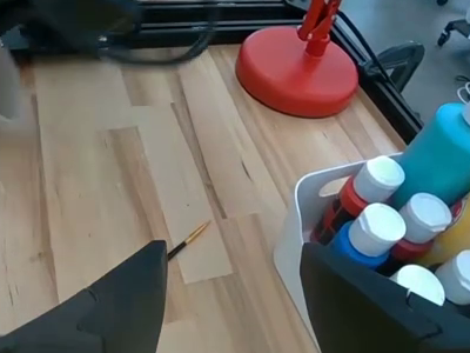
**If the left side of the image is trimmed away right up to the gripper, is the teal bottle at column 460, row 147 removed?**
No

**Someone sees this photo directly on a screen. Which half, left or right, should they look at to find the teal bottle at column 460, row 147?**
Right

